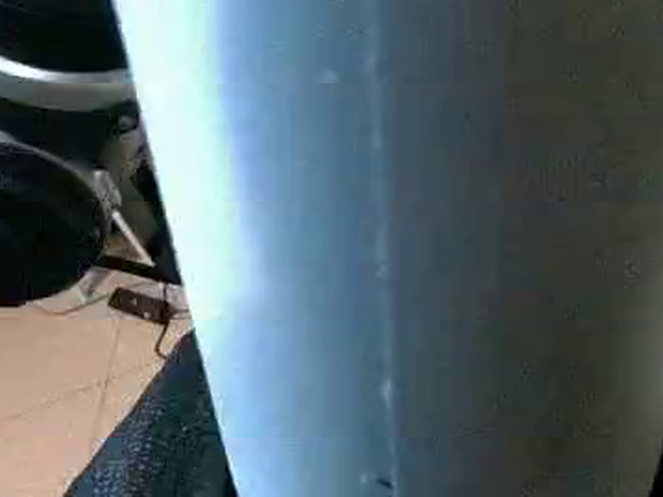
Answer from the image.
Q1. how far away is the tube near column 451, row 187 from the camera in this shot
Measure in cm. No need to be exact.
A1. Looks like 4 cm.

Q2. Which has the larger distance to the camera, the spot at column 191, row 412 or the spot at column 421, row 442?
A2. The spot at column 191, row 412, by depth.

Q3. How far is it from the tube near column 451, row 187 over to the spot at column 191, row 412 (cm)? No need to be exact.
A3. About 4 cm apart.

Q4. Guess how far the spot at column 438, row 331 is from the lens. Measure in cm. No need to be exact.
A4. The spot at column 438, row 331 sits about 5 cm away.

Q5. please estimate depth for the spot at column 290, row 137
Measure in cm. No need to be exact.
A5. The spot at column 290, row 137 sits about 4 cm away.

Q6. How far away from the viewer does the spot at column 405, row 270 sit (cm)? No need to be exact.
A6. It's 5 cm away.

